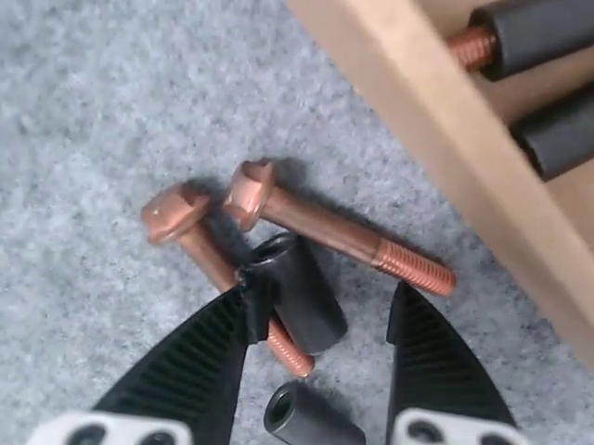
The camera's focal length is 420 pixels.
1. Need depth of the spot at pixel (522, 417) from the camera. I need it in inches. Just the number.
5.9
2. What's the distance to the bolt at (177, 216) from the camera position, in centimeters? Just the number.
10.1
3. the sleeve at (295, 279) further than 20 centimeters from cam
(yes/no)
no
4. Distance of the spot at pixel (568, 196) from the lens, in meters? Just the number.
0.115
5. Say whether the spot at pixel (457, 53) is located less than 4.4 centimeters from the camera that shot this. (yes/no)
no
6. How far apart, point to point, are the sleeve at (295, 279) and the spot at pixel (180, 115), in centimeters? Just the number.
5.1
